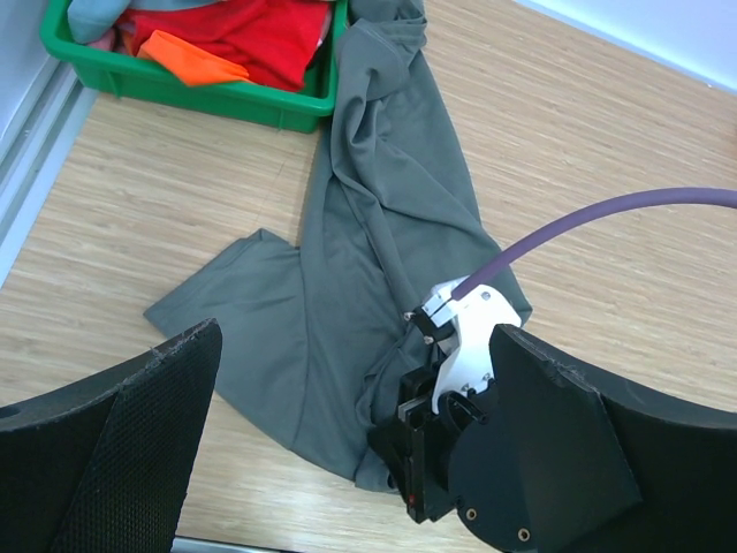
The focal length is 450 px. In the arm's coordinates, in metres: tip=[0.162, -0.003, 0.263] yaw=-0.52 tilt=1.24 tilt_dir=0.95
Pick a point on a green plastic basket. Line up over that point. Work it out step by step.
Green plastic basket: at (121, 75)
Where the gripper would land: (282, 402)
Error right in the image ≈ -0.159 m
Error up in the image ≈ 0.267 m
Image right, in the arm's axes = (cos(yaw), sin(yaw)) = (cos(-0.52), sin(-0.52)) = (0.868, -0.497)
Image up, in the arm's axes = (-sin(yaw), cos(yaw)) = (0.497, 0.868)
Move = error right × image right + error up × image up = -0.159 × (0.868, -0.497) + 0.267 × (0.497, 0.868) = (-0.005, 0.311) m
Target = tip + move = (0.162, -0.003) + (-0.005, 0.311) = (0.157, 0.308) m
Length of the move = √((-0.005)² + 0.311²) = 0.311 m
Lined up to begin with (within 0.02 m)? 0.311 ≥ 0.02, so no
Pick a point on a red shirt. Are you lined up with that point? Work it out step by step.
Red shirt: at (270, 37)
Where the gripper would land: (282, 402)
Error right in the image ≈ -0.037 m
Error up in the image ≈ 0.308 m
Image right, in the arm's axes = (cos(yaw), sin(yaw)) = (cos(-0.52), sin(-0.52)) = (0.868, -0.497)
Image up, in the arm's axes = (-sin(yaw), cos(yaw)) = (0.497, 0.868)
Move = error right × image right + error up × image up = -0.037 × (0.868, -0.497) + 0.308 × (0.497, 0.868) = (0.121, 0.286) m
Target = tip + move = (0.162, -0.003) + (0.121, 0.286) = (0.283, 0.283) m
Length of the move = √(0.121² + 0.286²) = 0.311 m
Lined up (within 0.02 m)? 0.311 ≥ 0.02, so no
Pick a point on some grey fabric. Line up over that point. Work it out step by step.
Grey fabric: at (320, 345)
Where the gripper would land: (282, 402)
Error right in the image ≈ 0.031 m
Error up in the image ≈ 0.051 m
Image right, in the arm's axes = (cos(yaw), sin(yaw)) = (cos(-0.52), sin(-0.52)) = (0.868, -0.497)
Image up, in the arm's axes = (-sin(yaw), cos(yaw)) = (0.497, 0.868)
Move = error right × image right + error up × image up = 0.031 × (0.868, -0.497) + 0.051 × (0.497, 0.868) = (0.052, 0.029) m
Target = tip + move = (0.162, -0.003) + (0.052, 0.029) = (0.214, 0.026) m
Length of the move = √(0.052² + 0.029²) = 0.060 m
Lined up to begin with (within 0.02 m)? 0.060 ≥ 0.02, so no
